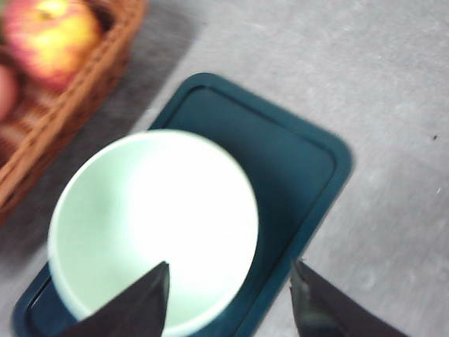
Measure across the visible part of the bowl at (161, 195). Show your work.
Actual size ≈ 13.1 cm
Edge pixels: (57, 204), (251, 259)
Size in the image = √((251 - 57)² + (259 - 204)²) = 202 px
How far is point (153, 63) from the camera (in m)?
0.33
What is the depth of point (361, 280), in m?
0.26
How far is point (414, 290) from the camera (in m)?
0.25
